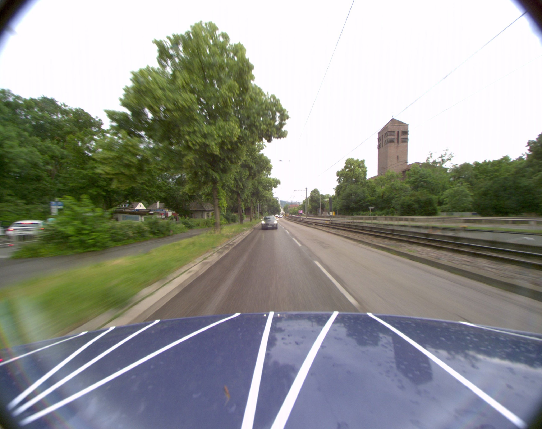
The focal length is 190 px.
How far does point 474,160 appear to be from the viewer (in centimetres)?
4637

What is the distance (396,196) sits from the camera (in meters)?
44.9

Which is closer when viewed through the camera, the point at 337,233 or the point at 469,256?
the point at 469,256

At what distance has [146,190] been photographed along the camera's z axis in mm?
23333

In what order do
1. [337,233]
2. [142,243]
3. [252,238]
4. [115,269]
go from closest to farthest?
1. [115,269]
2. [142,243]
3. [252,238]
4. [337,233]

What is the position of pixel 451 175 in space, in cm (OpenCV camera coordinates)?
(3829, -881, 4056)

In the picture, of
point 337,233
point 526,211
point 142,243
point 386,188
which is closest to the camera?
point 142,243

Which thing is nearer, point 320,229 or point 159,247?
point 159,247

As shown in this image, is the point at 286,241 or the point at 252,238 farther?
the point at 252,238

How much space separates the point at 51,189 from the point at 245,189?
21.2m

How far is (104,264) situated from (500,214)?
37.9 metres

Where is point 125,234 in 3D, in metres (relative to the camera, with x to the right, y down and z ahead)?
(-7.85, 0.97, 10.17)

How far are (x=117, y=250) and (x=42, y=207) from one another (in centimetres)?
1826

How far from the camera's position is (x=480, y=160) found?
45.5 meters

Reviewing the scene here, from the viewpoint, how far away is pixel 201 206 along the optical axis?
4115 cm

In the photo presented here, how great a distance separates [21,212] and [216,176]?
1930 centimetres

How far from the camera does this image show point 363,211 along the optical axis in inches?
1995

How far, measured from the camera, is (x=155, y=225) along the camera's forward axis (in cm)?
1272

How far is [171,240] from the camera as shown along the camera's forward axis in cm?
1201

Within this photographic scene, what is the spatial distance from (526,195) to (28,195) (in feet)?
180

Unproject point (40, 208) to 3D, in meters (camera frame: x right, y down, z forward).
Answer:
(-22.52, -0.80, 18.48)

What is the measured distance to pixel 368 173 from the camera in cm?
5305

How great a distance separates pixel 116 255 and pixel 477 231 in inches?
865
